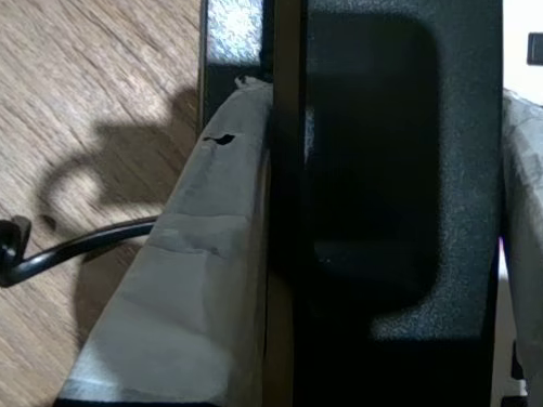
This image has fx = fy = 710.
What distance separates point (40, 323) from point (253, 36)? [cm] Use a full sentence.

The straight-line distance between point (40, 323) and point (253, 36) is 12.1 centimeters.

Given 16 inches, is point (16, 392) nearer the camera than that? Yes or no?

Yes.

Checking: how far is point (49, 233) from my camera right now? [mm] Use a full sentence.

The depth of point (49, 233) is 211 millimeters.

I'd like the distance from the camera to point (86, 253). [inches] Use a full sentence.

From the lens, point (86, 253) is about 8.3 inches away.

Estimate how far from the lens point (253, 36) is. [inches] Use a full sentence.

The range from the camera to point (253, 36) is 5.3 inches.

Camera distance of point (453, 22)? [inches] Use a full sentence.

From the viewpoint of this photo, point (453, 22) is 3.6 inches away.

